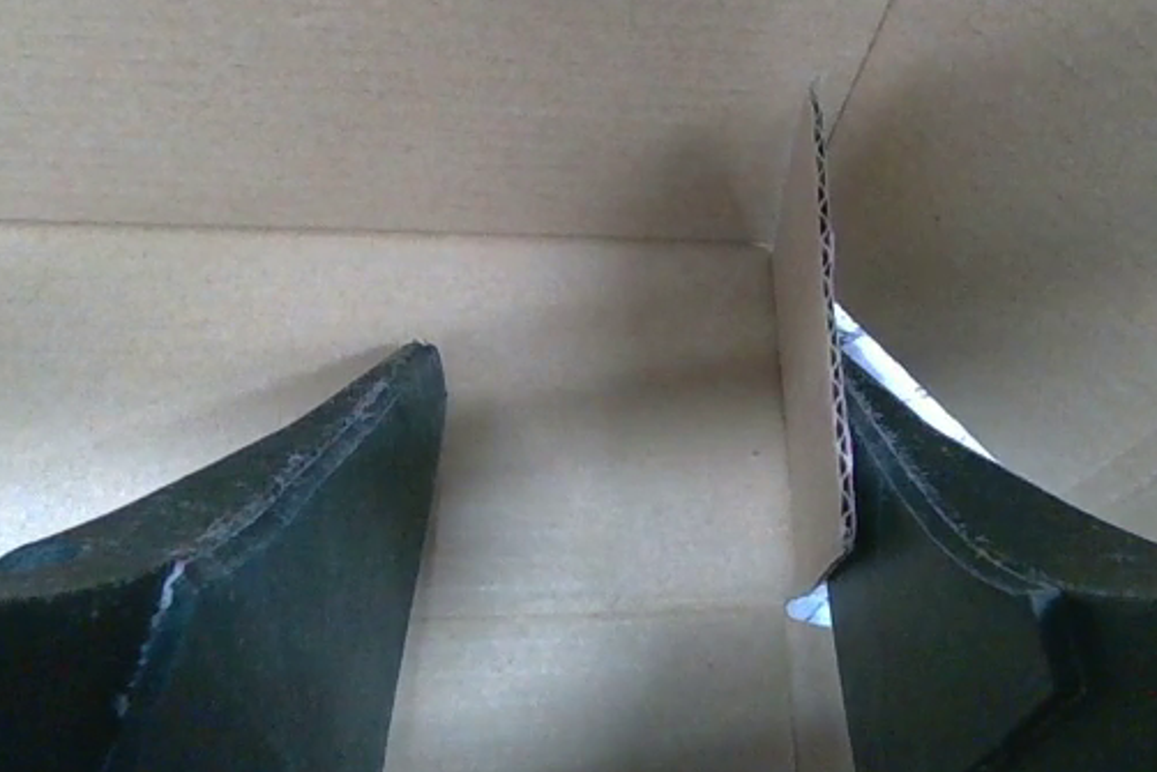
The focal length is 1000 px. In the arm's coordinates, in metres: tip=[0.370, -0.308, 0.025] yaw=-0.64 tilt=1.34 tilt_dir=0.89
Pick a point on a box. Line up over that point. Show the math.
Box: at (275, 17)
Where the gripper would land: (609, 391)
Gap right in the picture ≈ -0.048 m
Gap up in the picture ≈ 0.027 m
Picture right, in the arm's axes = (cos(yaw), sin(yaw)) = (cos(-0.64), sin(-0.64)) = (0.802, -0.597)
Picture up, in the arm's axes = (-sin(yaw), cos(yaw)) = (0.597, 0.802)
Move = gap right × picture right + gap up × picture up = -0.048 × (0.802, -0.597) + 0.027 × (0.597, 0.802) = (-0.022, 0.050) m
Goal = tip + move = (0.370, -0.308) + (-0.022, 0.050) = (0.348, -0.258) m
Distance to move = √((-0.022)² + 0.050²) = 0.055 m
Lined up before moving (within 0.02 m)? 0.055 ≥ 0.02, so no
